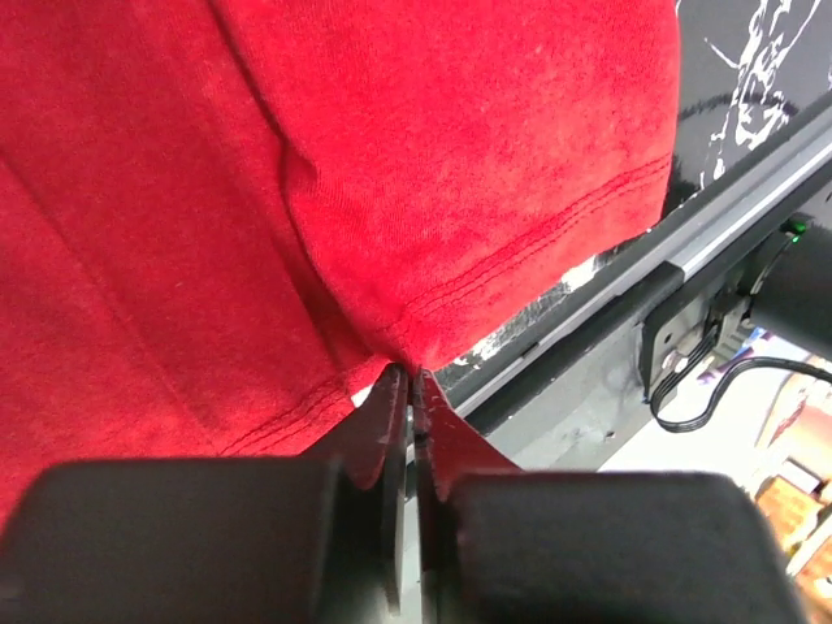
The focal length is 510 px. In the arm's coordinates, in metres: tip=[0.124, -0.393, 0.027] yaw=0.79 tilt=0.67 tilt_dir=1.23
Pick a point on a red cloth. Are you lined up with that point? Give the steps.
Red cloth: at (264, 200)
Where the gripper would land, going straight down: (399, 371)
Offset right in the picture ~ -0.032 m
Offset up in the picture ~ 0.060 m
Picture right, in the arm's axes = (cos(yaw), sin(yaw)) = (cos(0.79), sin(0.79)) = (0.704, 0.710)
Picture up, in the arm's axes = (-sin(yaw), cos(yaw)) = (-0.710, 0.704)
Move = offset right * picture right + offset up * picture up = -0.032 * (0.704, 0.710) + 0.060 * (-0.710, 0.704) = (-0.065, 0.020) m
Target = tip + move = (0.124, -0.393) + (-0.065, 0.020) = (0.059, -0.373) m
Distance to move = sqrt((-0.065)**2 + 0.020**2) = 0.068 m
Lined up (within 0.02 m)? 0.068 >= 0.02, so no
